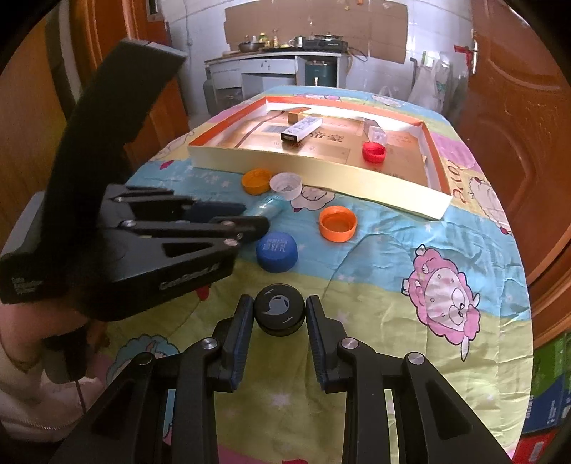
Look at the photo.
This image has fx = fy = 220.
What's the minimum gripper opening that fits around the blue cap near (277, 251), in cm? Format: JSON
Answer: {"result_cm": 3.0}
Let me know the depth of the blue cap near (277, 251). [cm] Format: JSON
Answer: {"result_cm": 15.4}
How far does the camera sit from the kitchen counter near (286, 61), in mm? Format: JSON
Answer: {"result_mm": 1250}
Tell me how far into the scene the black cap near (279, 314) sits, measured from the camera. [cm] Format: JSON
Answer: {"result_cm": 11.5}
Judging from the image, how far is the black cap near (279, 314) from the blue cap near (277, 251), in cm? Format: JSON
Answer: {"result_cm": 5.1}
